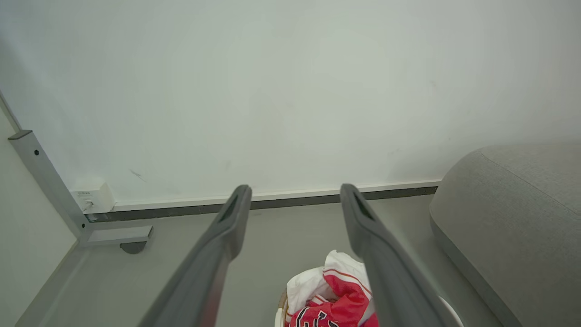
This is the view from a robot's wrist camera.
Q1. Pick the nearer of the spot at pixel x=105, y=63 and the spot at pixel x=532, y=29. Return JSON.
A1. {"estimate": "spot at pixel x=105, y=63"}

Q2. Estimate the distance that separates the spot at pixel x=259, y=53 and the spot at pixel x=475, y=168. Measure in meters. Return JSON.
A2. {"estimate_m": 0.60}

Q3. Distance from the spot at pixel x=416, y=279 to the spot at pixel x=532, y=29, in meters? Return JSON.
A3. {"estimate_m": 0.97}

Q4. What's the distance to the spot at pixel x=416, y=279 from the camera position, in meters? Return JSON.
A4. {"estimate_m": 0.06}

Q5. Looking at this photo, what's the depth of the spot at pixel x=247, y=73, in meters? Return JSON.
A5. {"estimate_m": 0.58}

